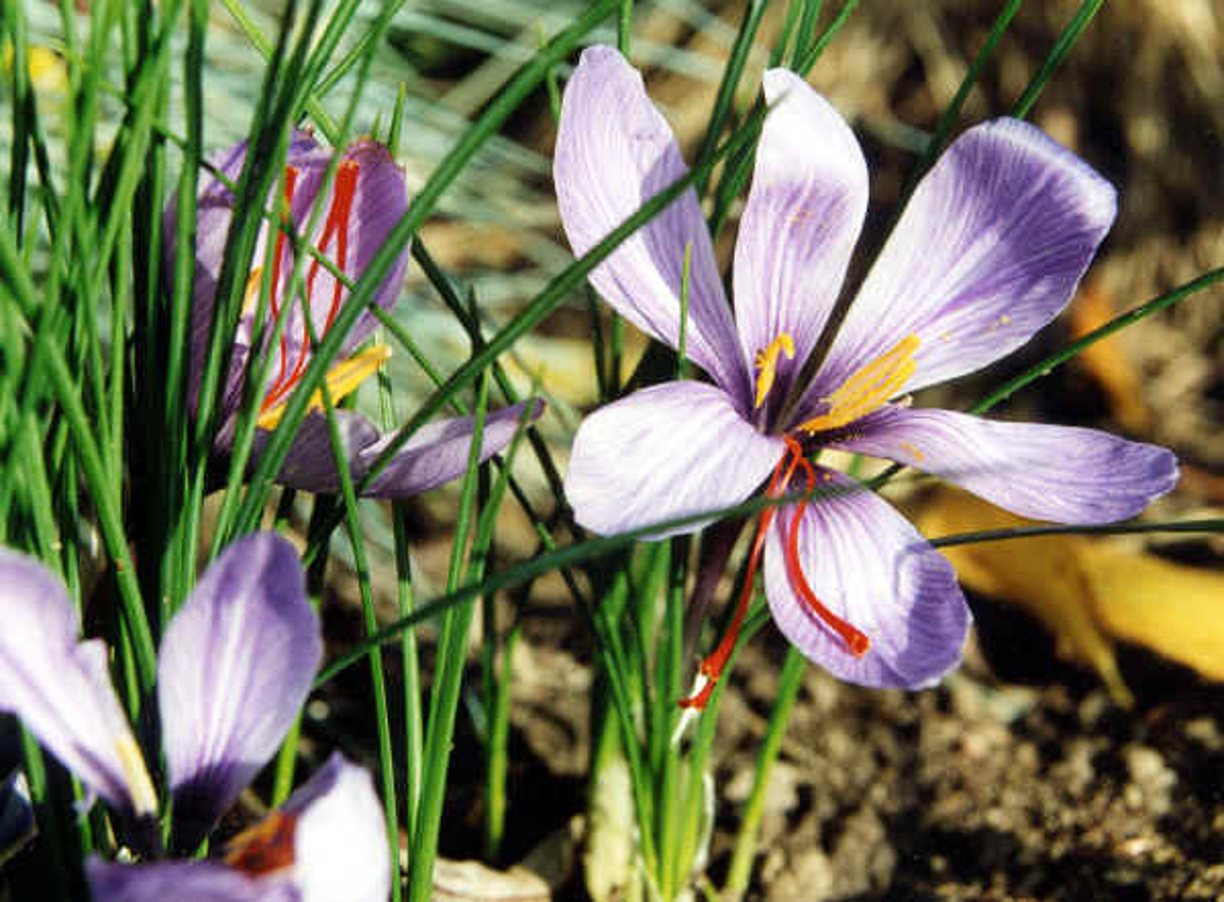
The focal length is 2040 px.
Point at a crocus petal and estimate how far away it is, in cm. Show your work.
Location: (615, 190)
Opposite edges: (578, 64), (741, 407)
Span in the image = √((741 - 578)² + (407 - 64)²) = 380 px
Real span ≈ 3.9 cm
Depth = focal length × real span / span in the image = 2040 × 3.9 / 380 = 20.9 cm
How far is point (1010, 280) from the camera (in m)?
0.217
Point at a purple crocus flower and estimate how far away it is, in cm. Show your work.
Location: (865, 378)
Opposite edges: (596, 47), (963, 635)
Span in the image = √((963 - 596)² + (635 - 47)²) = 693 px
Real span ≈ 7.2 cm
Depth = focal length × real span / span in the image = 2040 × 7.2 / 693 = 21.2 cm
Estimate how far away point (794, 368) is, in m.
0.226
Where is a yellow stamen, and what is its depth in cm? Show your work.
Location: (335, 382)
Opposite edges: (258, 425), (390, 349)
Span in the image = √((390 - 258)² + (425 - 349)²) = 152 px
Real span ≈ 1.6 cm
Depth = focal length × real span / span in the image = 2040 × 1.6 / 152 = 21.5 cm
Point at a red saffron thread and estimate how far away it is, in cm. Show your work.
Location: (792, 572)
Opposite edges: (702, 709), (802, 449)
Span in the image = √((802 - 702)² + (709 - 449)²) = 279 px
Real span ≈ 2.9 cm
Depth = focal length × real span / span in the image = 2040 × 2.9 / 279 = 21.2 cm
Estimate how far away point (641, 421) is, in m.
0.200
